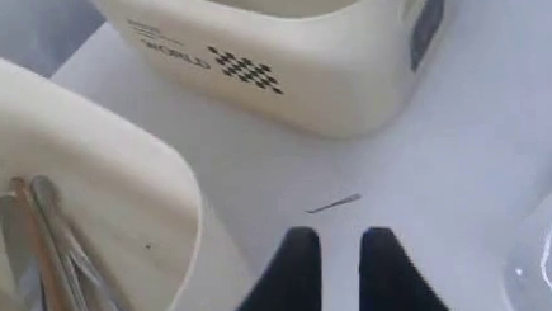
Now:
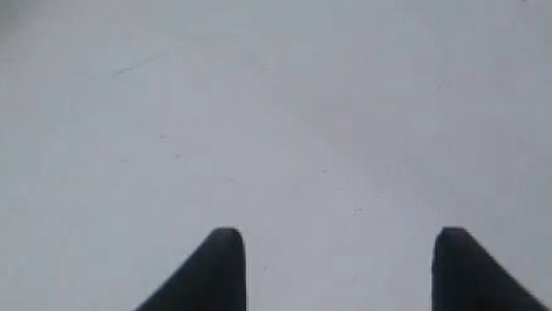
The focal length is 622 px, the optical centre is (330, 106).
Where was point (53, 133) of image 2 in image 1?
out of view
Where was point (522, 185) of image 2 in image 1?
out of view
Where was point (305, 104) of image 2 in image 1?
out of view
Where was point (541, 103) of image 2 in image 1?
out of view
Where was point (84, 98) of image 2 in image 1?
out of view
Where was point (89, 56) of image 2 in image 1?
out of view
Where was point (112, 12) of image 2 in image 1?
out of view
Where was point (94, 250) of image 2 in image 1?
out of view
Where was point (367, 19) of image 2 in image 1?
out of view
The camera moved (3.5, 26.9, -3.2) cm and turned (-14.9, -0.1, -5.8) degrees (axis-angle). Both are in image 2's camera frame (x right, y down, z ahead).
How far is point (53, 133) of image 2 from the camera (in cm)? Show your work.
In image 1: out of view, so can't triangulate
Depth ≈ 34.3 cm
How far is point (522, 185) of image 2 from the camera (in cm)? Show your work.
In image 1: out of view, so can't triangulate
Depth ≈ 29.8 cm
